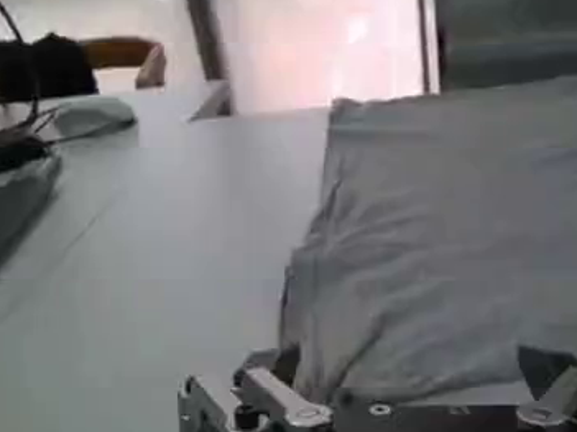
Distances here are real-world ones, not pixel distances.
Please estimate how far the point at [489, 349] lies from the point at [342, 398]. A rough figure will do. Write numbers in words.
seventy-eight millimetres
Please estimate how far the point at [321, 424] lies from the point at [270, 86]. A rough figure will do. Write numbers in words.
one thousand seven hundred eighty-five millimetres
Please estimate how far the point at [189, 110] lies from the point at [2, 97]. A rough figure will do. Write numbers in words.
one thousand eighty-one millimetres
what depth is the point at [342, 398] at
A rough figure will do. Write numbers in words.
two hundred fifty-seven millimetres
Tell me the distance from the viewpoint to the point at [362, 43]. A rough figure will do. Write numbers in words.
one thousand seven hundred fifteen millimetres
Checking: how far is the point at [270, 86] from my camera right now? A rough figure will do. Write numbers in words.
one thousand eight hundred fifty-two millimetres
